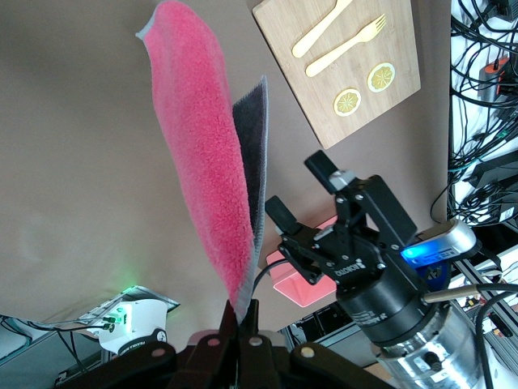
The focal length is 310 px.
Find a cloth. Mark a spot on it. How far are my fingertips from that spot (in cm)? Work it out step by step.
Where the fingertips would meet: at (241, 316), depth ≈ 16.4 cm
Cloth: at (198, 162), depth ≈ 15.3 cm
Ahead = object depth - fingertip depth = 15.3 - 16.4 = -1.1 cm
Right of the fingertips ≈ -2.0 cm
Down from the fingertips ≈ -8.0 cm
Distance = √(ahead² + right² + down²) = √((-1.1)² + (-2.0)² + (-8.0)²) = 8.3 cm
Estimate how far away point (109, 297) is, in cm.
86.2
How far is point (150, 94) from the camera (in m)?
0.514
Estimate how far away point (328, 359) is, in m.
0.106
